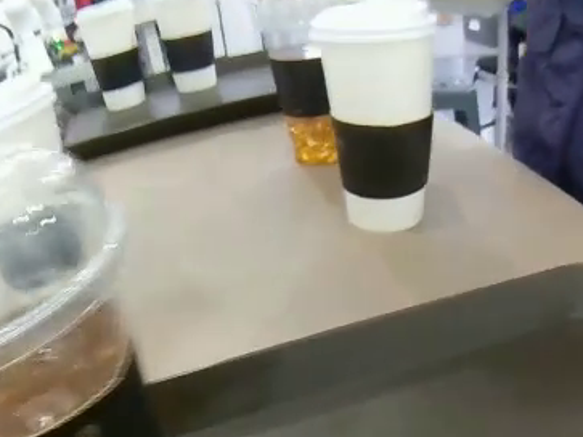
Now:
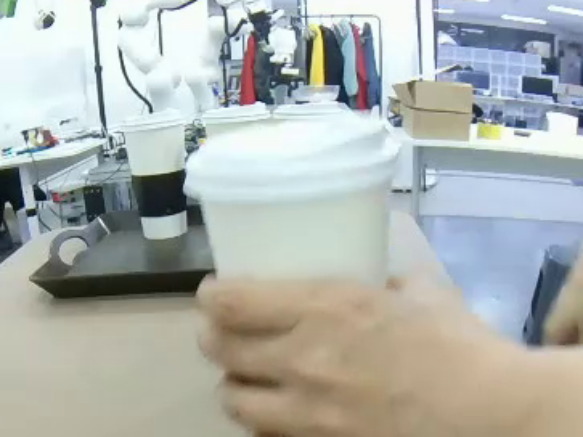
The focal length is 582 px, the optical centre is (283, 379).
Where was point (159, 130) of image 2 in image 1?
[115, 15]
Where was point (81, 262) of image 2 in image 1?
[67, 140]
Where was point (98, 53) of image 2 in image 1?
out of view
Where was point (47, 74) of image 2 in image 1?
out of view
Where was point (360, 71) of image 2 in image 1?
out of view
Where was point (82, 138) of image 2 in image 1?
out of view
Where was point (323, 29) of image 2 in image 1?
out of view
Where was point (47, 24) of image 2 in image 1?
out of view
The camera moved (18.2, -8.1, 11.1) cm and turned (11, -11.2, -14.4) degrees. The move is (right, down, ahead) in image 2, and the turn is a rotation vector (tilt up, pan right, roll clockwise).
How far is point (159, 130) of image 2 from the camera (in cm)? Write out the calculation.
In image 1: (115, 15)
Lens distortion: too large to triangulate
Depth ≈ 68.6 cm
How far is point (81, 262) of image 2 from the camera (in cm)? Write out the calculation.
In image 1: (67, 140)
Lens distortion: too large to triangulate
Depth ≈ 70.4 cm
